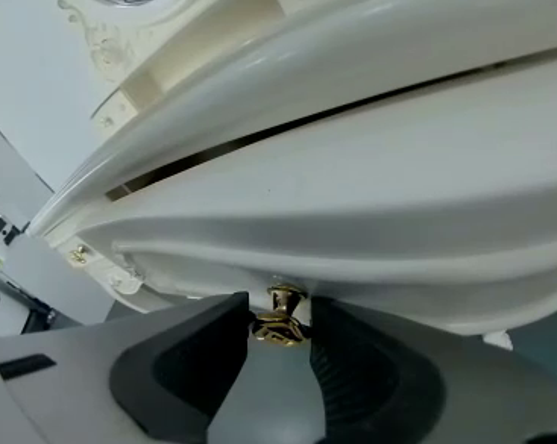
Prompt: How far from the camera would you say point (149, 40) is? Roughly is fine. Spell it out.
Response: three hundred eighty-two millimetres

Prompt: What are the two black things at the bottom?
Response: gripper fingers

Prompt: closer to camera: point (70, 226) or the small brass drawer knob near (280, 311)?
Response: the small brass drawer knob near (280, 311)

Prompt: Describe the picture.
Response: A gripper's two fingers are around a gold knob on the front of a curved, glossy white piece of furniture with drawers.

Prompt: Can you see whether point (100, 161) or point (202, 34) is farther from the camera?
Response: point (202, 34)

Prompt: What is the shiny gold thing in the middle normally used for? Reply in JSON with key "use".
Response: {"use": "pulling a drawer open"}

